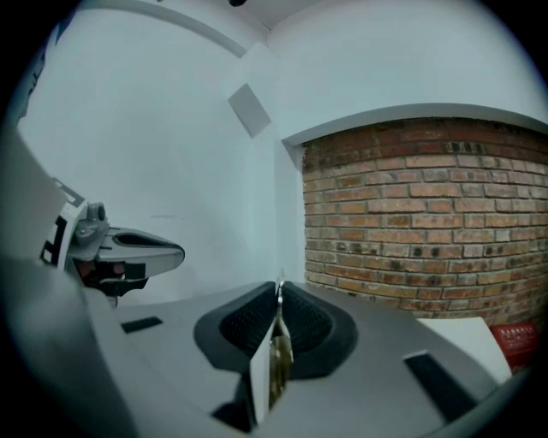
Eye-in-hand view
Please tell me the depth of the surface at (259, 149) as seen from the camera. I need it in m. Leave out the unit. 0.58
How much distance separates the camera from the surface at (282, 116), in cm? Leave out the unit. 54
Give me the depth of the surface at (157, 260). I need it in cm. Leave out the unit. 11
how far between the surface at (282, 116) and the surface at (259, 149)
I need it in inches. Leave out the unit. 8
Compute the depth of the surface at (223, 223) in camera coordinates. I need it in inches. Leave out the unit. 20
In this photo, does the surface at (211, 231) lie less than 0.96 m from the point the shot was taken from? Yes
